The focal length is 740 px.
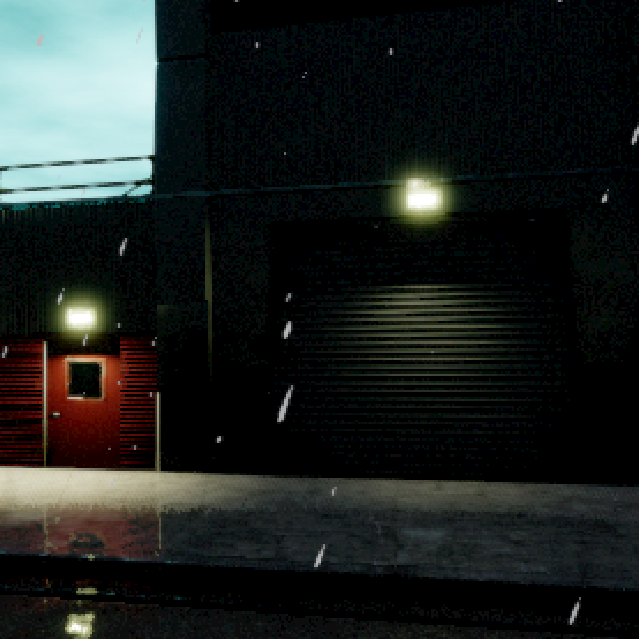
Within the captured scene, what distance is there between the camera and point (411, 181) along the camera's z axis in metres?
12.5

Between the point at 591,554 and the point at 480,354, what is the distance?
514 cm

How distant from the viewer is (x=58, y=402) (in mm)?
13382

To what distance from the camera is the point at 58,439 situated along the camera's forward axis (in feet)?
43.8

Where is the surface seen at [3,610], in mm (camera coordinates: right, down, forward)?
(-2988, 2732, 6700)

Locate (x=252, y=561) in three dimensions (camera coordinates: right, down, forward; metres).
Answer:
(-0.71, 2.43, 7.47)

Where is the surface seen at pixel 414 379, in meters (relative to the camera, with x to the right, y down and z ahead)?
(1.54, 1.02, 13.00)

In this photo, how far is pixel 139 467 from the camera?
515 inches

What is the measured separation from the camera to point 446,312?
12993 mm

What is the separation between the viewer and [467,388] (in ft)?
42.4

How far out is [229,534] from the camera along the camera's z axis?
28.3ft

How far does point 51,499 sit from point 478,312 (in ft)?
24.7

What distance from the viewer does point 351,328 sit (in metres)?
13.1

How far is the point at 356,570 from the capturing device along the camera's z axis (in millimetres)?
7252
